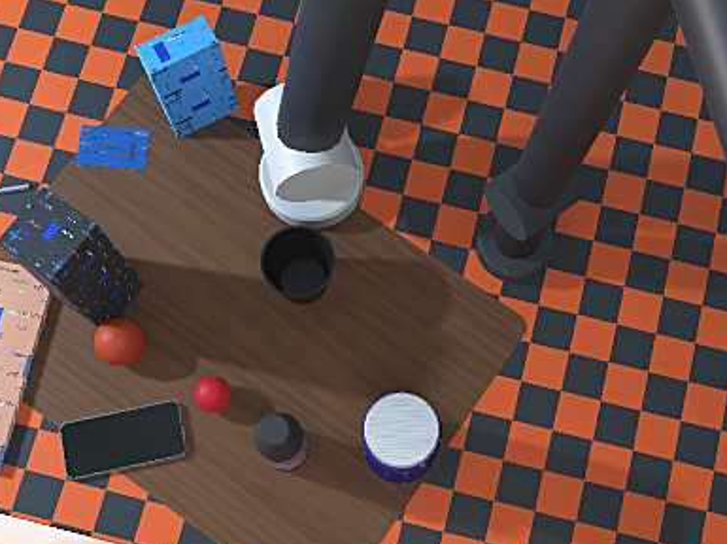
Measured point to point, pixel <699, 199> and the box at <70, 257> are seventy-five centimetres apart.
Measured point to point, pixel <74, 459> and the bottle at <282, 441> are twenty-eight centimetres apart.
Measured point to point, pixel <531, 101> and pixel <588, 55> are fifty-eight centimetres apart.
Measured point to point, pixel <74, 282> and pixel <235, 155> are thirty centimetres apart.
